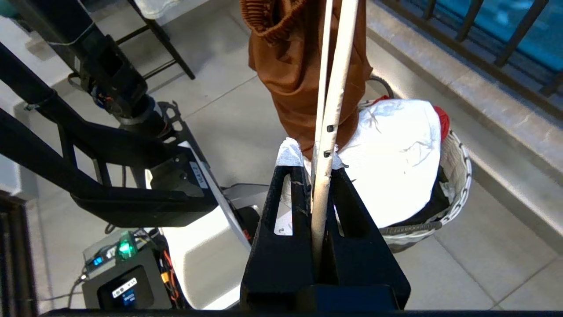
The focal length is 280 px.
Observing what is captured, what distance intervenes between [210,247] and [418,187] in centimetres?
48.1

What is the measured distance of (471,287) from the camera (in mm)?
806

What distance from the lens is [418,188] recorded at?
61.4 centimetres

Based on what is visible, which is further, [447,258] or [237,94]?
[237,94]

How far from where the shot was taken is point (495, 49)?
2.491 feet

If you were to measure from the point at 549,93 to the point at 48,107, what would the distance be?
937 millimetres

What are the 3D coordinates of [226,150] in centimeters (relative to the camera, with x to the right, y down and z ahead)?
(-23.3, -3.2, 117.3)

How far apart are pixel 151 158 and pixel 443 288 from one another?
2.887ft

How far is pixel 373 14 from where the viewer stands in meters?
0.990

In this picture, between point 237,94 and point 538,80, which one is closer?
point 538,80

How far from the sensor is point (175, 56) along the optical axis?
4.191 ft

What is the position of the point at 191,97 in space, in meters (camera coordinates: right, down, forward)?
(-0.433, -0.287, 1.344)

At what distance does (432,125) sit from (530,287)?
565 mm

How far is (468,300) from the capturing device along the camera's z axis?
0.793 meters

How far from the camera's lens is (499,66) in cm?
73.8

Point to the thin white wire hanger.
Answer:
(332, 101)

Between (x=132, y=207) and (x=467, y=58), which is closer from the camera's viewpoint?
(x=132, y=207)

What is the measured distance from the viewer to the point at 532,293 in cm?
76.9
